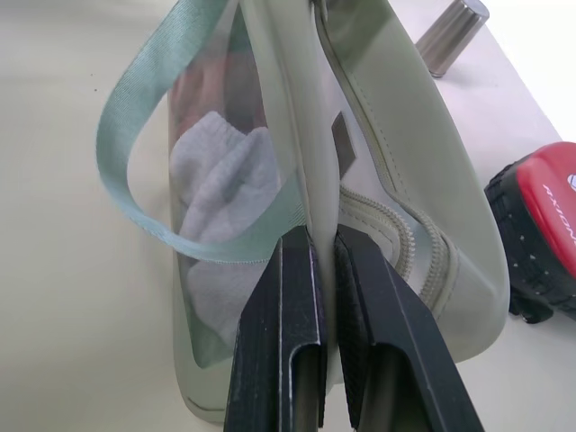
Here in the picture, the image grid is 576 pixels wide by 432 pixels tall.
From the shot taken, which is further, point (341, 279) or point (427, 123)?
point (427, 123)

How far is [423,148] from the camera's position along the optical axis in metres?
0.128

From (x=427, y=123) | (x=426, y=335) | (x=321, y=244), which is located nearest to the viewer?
(x=426, y=335)

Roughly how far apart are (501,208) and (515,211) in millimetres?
10

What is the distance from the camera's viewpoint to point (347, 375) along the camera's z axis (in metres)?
0.071

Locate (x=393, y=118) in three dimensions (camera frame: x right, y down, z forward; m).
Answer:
(0.042, -0.037, 0.134)

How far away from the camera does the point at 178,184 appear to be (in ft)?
0.739

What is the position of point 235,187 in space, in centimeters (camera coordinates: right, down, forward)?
(-2.8, -1.6, 20.7)

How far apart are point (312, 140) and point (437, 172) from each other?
0.057 meters

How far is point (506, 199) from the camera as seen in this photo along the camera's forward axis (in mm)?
304

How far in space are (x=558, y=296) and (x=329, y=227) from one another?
0.317 meters

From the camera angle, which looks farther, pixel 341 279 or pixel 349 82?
pixel 349 82

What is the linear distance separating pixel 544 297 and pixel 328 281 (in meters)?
0.321

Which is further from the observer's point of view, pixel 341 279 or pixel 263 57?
pixel 263 57

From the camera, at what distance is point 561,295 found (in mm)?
298

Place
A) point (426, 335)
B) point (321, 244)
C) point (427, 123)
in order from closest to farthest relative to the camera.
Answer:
point (426, 335) < point (321, 244) < point (427, 123)

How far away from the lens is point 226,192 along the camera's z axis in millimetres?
206

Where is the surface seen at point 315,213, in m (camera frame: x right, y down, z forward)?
(0.008, 0.000, 0.087)

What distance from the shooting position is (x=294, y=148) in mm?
96

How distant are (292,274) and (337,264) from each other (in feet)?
0.046

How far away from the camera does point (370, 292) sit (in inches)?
2.59

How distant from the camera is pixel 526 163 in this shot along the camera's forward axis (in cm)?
33.7

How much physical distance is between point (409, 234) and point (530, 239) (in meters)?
0.247
